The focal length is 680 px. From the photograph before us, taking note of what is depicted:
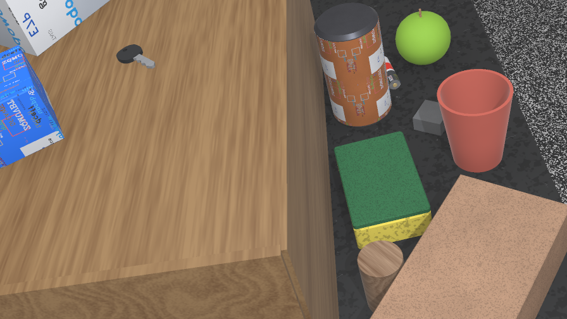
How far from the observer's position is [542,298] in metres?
0.544

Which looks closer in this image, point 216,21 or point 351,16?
point 216,21

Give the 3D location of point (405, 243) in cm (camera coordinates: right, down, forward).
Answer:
(11.1, 7.7, 62.4)

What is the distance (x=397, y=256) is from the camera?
0.544 metres

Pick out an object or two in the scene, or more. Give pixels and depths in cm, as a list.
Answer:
- sponge (383,189): 62.9 cm
- key (133,56): 56.5 cm
- block (429,118): 71.3 cm
- cup (479,130): 61.8 cm

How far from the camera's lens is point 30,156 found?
503 mm

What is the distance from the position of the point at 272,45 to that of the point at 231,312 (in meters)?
0.219

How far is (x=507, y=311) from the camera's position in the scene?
0.486m

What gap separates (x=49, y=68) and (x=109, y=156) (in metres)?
0.155

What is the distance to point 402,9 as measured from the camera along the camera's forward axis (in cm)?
89.9

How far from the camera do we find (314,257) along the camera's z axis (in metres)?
0.494

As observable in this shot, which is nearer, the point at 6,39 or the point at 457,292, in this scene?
the point at 457,292

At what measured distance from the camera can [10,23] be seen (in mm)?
595

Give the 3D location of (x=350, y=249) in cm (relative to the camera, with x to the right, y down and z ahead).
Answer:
(6.2, 8.4, 63.3)

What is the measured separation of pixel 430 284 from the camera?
0.517m

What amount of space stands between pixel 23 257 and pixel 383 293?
276mm

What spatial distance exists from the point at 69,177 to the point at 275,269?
0.572 feet

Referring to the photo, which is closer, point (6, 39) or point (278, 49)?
point (278, 49)
